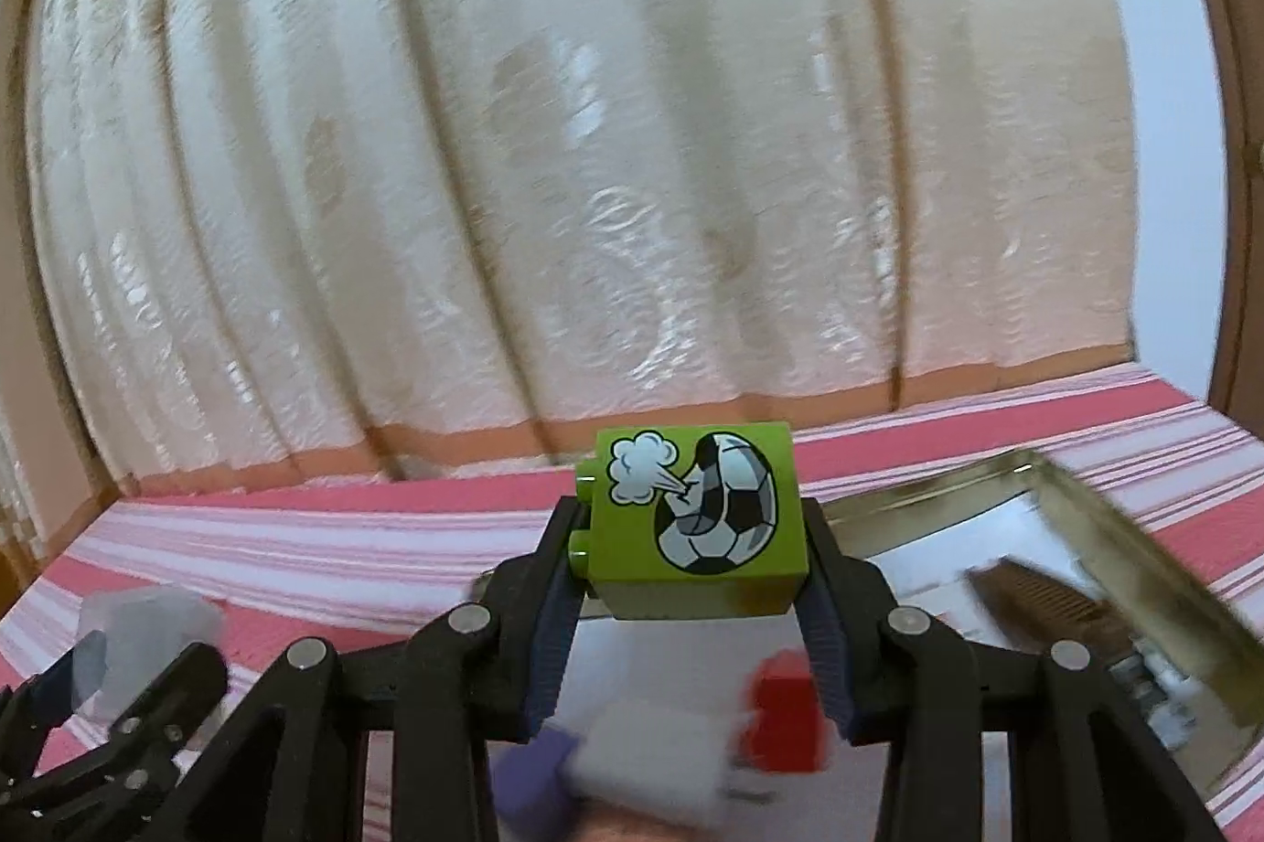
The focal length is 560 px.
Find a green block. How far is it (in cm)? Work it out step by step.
Location: (695, 530)
Edges: (590, 525), (801, 518)
Size in pixels = √((801 − 590)² + (525 − 518)²) = 211 px
Actual size ≈ 3.7 cm
Distance = focal length × actual size ÷ size in pixels = 560 × 3.7 ÷ 211 = 9.8 cm
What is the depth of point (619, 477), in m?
0.101
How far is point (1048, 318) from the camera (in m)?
0.393
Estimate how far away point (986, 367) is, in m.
0.408
